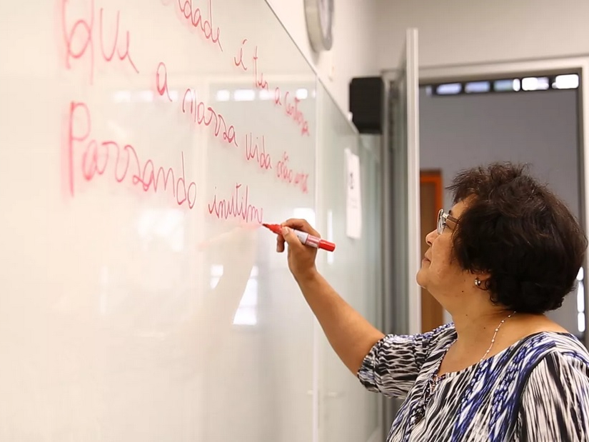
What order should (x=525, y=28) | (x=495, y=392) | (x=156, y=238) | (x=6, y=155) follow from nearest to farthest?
(x=6, y=155)
(x=156, y=238)
(x=495, y=392)
(x=525, y=28)

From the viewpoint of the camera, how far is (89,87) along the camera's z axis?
470 mm

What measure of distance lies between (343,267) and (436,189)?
7.02 ft

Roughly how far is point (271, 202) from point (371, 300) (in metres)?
1.18

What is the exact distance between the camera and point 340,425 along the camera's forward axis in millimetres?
1460

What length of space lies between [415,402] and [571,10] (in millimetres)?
1863

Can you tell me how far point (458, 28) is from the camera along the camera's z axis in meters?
2.24

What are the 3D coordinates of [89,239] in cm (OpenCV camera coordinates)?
(-16, 1, 47)

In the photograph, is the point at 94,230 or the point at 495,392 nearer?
the point at 94,230

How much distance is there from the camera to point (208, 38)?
2.29 ft

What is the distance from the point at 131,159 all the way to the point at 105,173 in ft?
0.15

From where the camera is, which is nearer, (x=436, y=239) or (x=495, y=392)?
(x=495, y=392)

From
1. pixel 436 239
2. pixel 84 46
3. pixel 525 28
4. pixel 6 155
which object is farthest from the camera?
pixel 525 28

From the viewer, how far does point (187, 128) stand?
0.64m

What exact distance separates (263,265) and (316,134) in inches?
17.3

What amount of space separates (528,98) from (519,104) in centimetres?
8

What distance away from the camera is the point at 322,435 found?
4.20 feet

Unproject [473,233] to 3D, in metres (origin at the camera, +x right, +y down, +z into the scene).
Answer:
(0.25, 0.02, 0.80)

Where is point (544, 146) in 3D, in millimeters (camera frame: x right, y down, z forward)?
(1489, -447, 3457)

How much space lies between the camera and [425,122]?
3569mm

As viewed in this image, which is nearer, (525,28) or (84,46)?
(84,46)

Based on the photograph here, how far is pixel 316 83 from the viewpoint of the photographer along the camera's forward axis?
125cm

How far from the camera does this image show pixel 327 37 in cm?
133
